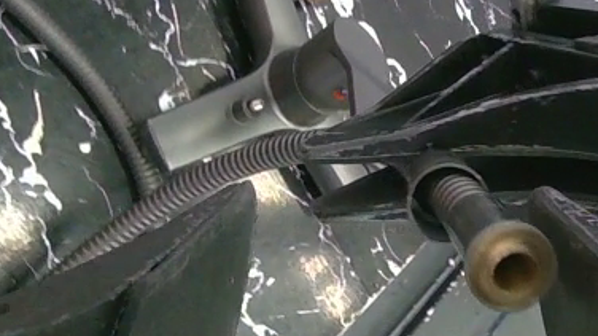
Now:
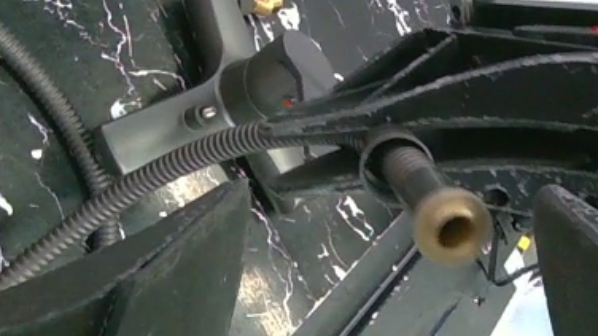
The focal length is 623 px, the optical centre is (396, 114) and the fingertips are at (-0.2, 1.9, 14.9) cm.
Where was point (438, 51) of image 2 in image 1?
[492, 63]
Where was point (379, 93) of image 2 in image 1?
[423, 112]
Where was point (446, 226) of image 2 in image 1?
[501, 264]
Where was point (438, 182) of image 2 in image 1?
[492, 216]
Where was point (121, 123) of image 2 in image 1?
[168, 116]
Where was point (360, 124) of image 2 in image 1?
[399, 150]
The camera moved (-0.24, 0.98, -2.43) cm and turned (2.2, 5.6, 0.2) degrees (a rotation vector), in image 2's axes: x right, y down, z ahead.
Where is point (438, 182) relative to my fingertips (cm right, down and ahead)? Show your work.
Match in image 1: (492, 216)
Lens distortion: small
With the camera's turn undone = (492, 216) rotated by (-2.2, -5.6, -0.2) degrees = (431, 239)
Disparity in y = 239 − 182 = 57 px
Pixels from centre = 239 − 114 = 125 px
Depth = (focal length × move down − pixels from centre × move ahead) ÷ disparity = (623 × 0.98 − 125 × (-2.43)) ÷ 57 = (610.54 − (-303.75)) ÷ 57 = 914.29 ÷ 57 = 16.0 cm
Right of the camera = (x − centre x) × depth ÷ focal length = (438 − 396) × 16.0 ÷ 623 = 1.1 cm
Down from the camera = (y − centre y) × depth ÷ focal length = (182 − 114) × 16.0 ÷ 623 = 1.7 cm
Offset = (right, down, depth) − fingertips = (1.1, 1.7, 16.0) − (-0.2, 1.9, 14.9) = (1.3, -0.2, 1.1) cm
Between the fingers? maybe
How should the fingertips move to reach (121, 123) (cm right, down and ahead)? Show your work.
Match in image 1: (168, 116)
Lens distortion: small
With the camera's turn undone = (168, 116) rotated by (-2.2, -5.6, -0.2) degrees = (96, 141)
Disparity in x = 96 − 121 = -25 px
Pixels from centre = 96 − 396 = -300 px
Depth = (focal length × move right − pixels from centre × move ahead) ÷ disparity = (623 × (-0.24) − (-300) × (-2.43)) ÷ (-25) = (-149.52 − 729) ÷ (-25) = -878.52 ÷ (-25) = 35.1 cm
Right of the camera ≈ -15.7 cm
Down from the camera ≈ 0.5 cm
Offset = (right, down, depth) − fingertips = (-15.7, 0.5, 35.1) − (-0.2, 1.9, 14.9) = (-15.5, -1.4, 20.2) cm
Between the fingers? no
